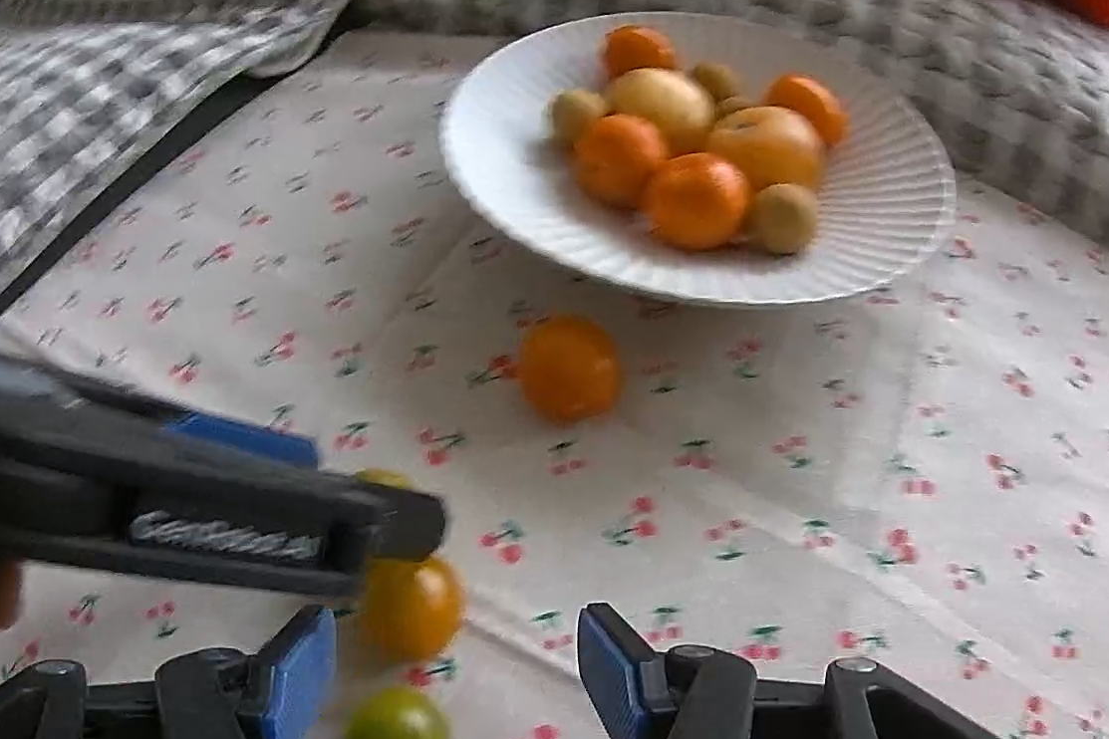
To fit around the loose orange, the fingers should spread 35 millimetres.
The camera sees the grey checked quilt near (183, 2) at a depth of 437 millimetres.
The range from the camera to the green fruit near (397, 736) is 180 millimetres.
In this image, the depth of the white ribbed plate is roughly 243 millimetres.
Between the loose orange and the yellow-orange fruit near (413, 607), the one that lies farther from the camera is the loose orange.
